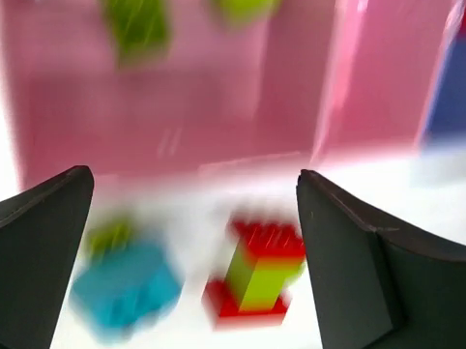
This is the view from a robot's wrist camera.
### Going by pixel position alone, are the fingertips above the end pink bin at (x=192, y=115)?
no

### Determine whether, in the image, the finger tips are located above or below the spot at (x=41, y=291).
above

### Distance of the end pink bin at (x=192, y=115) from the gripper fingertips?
approx 10.2 cm

